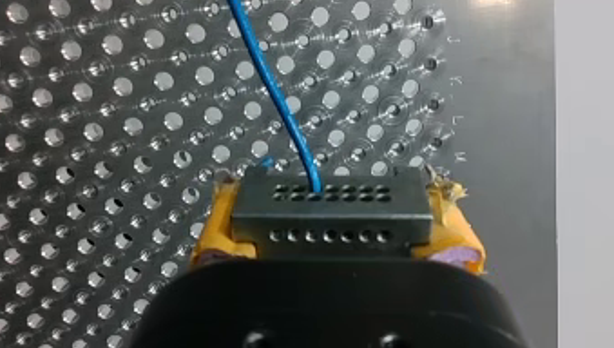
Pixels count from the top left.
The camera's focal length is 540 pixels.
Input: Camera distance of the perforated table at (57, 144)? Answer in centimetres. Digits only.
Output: 28.5
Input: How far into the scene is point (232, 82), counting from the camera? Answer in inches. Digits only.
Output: 10.9
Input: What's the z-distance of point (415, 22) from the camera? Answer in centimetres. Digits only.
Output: 28.8
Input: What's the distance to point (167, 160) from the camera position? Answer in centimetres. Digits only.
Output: 28.9
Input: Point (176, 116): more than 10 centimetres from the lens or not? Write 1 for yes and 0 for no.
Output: 1
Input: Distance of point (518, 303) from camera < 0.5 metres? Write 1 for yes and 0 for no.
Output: 1
